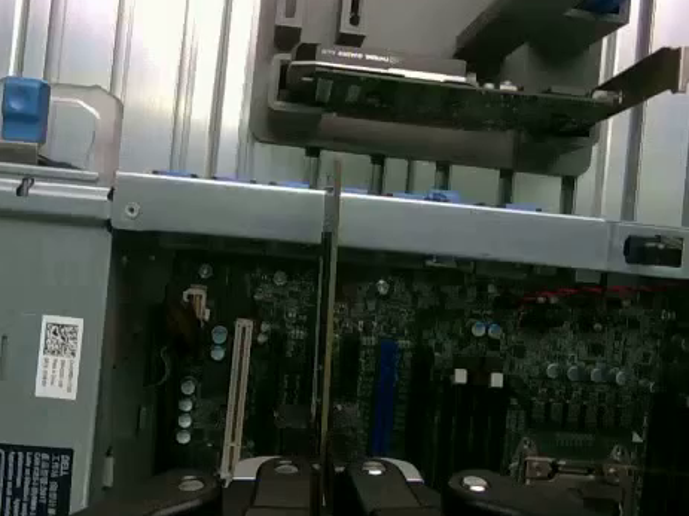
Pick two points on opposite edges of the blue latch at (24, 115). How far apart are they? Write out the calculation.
Real size ~ 3.1 cm
Edges: (23, 139), (27, 78)
Apparent size = sqrt((27 - 23)**2 + (139 - 78)**2) = 61 px
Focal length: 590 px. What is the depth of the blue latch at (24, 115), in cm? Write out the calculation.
Distance from the camera = focal length * real size / apparent size = 590 * 3.1 / 61 = 30.0 cm
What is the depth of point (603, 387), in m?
0.342
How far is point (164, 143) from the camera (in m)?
0.346
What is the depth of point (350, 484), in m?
0.107
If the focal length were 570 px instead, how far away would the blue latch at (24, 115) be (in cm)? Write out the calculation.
Distance from the camera = focal length * real size / apparent size = 570 * 3.1 / 61 = 29.0 cm
